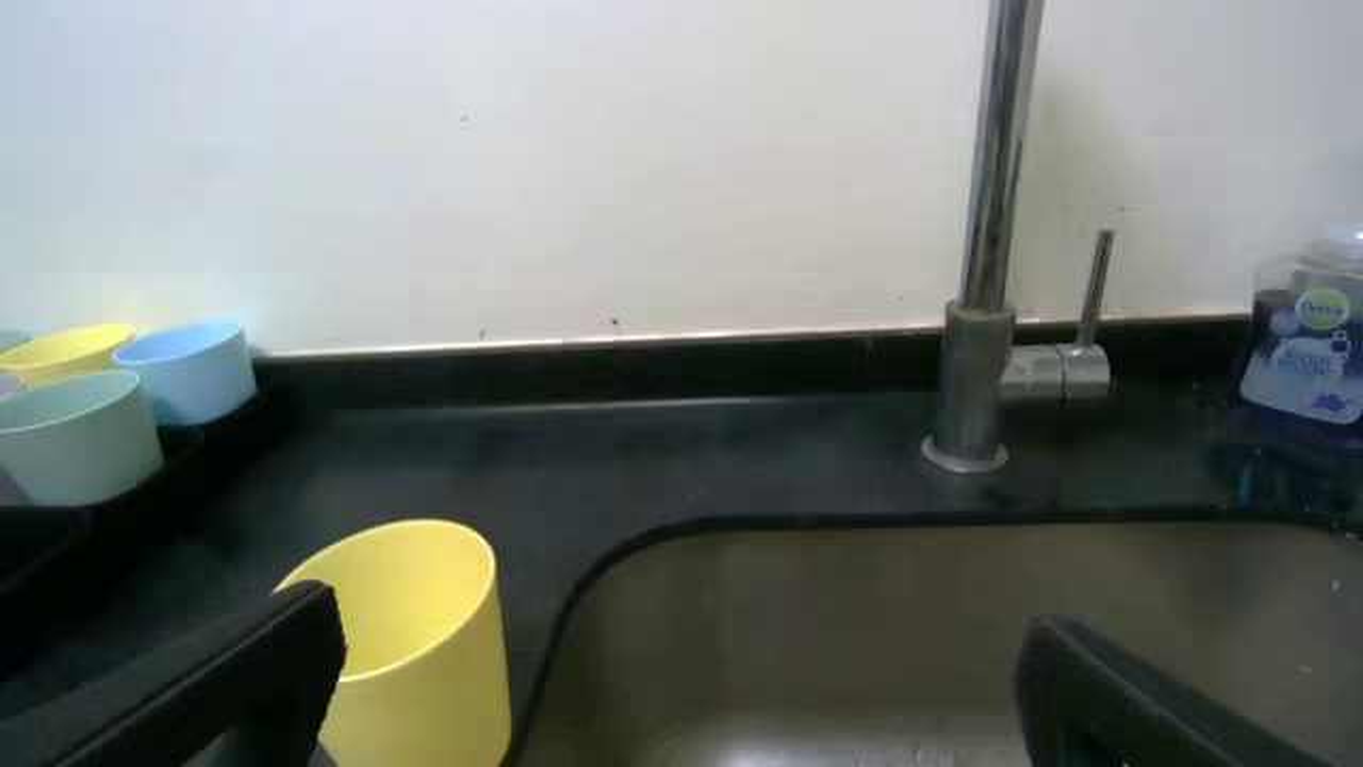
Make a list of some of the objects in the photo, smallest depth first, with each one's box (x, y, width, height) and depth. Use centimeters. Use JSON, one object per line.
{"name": "yellow cup", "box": [279, 520, 232, 247], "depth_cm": 20.5}
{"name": "black tray", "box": [0, 388, 292, 290], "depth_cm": 35.0}
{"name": "metal sink", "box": [509, 524, 854, 243], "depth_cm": 35.3}
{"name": "light green cup", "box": [0, 371, 164, 134], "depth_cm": 38.5}
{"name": "metal faucet", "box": [922, 0, 192, 473], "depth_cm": 39.5}
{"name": "hand soap bottle", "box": [1231, 224, 132, 223], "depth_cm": 40.6}
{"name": "light blue cup", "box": [113, 322, 143, 104], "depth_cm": 45.9}
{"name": "yellow cup", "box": [0, 324, 134, 64], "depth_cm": 48.1}

